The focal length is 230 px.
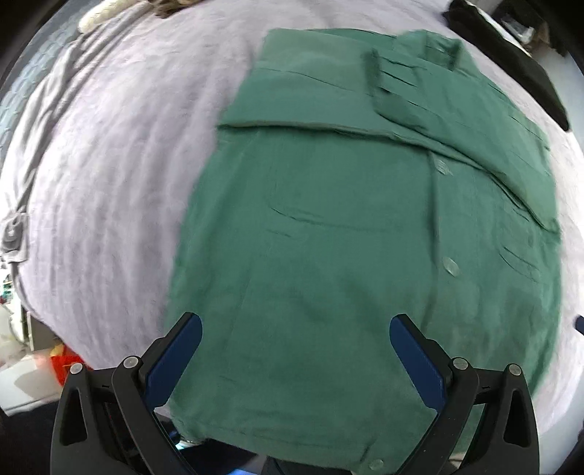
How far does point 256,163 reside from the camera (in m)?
0.22

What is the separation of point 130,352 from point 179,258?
139mm

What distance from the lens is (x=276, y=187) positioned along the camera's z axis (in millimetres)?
214

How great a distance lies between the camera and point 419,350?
0.238 ft

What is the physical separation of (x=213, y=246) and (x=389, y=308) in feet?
0.57

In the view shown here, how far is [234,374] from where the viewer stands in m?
0.18

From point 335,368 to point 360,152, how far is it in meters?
0.22

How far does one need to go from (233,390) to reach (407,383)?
0.570ft

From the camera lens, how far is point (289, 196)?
21.2 cm

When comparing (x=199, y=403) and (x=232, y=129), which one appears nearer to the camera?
(x=199, y=403)

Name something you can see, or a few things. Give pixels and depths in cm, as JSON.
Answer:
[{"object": "lilac bedspread", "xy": [110, 164], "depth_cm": 24.0}, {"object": "large green button-up shirt", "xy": [347, 238], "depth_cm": 20.0}]

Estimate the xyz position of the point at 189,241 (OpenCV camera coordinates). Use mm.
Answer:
(-99, -5, 207)

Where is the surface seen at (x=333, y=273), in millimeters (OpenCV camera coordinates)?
(39, 24, 196)

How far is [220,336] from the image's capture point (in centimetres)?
19.1

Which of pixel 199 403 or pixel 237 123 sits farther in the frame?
pixel 237 123

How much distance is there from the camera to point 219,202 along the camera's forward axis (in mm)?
213

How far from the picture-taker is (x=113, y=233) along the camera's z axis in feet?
0.72
